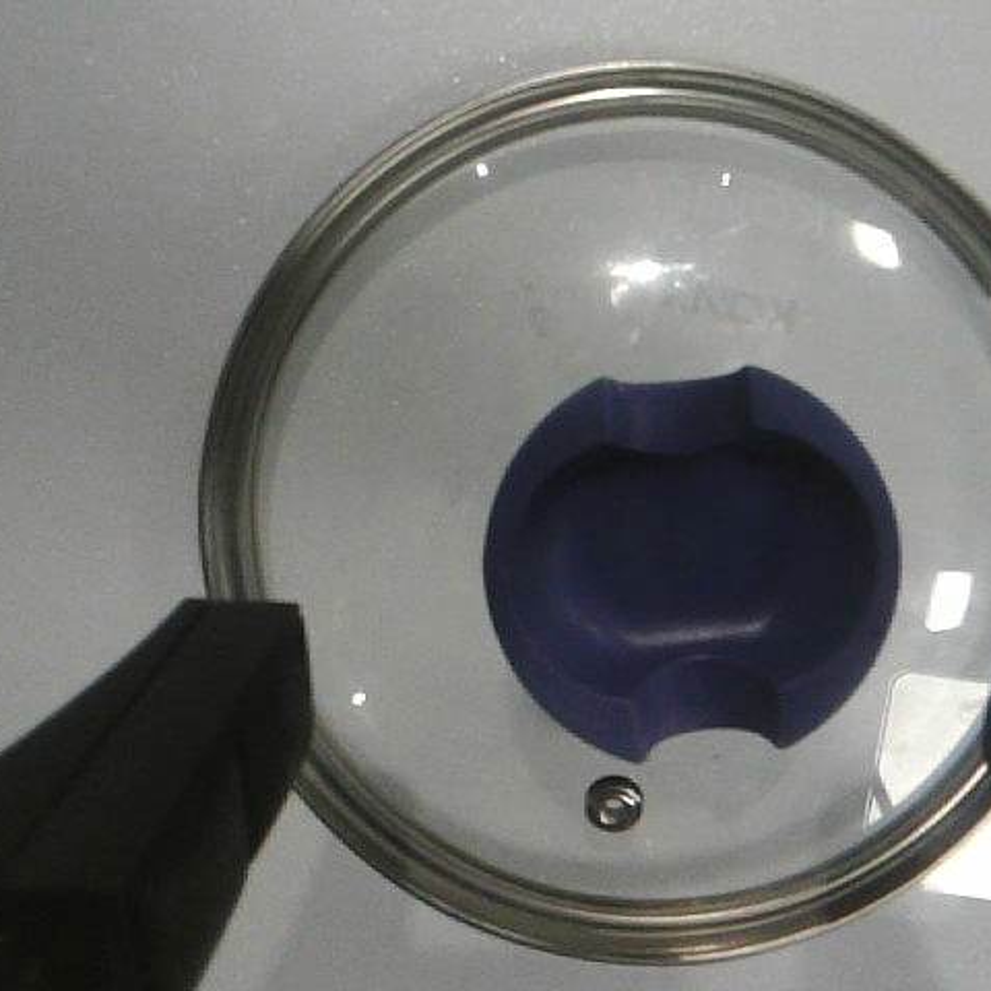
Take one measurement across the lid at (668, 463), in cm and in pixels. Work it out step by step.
Physical size: about 17.6 cm
Edges: (438, 905), (852, 111)
Apparent size = sqrt((852 - 438)^2 + (905 - 111)^2) = 895 px
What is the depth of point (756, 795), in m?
0.208
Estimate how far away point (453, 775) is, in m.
0.206
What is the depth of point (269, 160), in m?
0.197
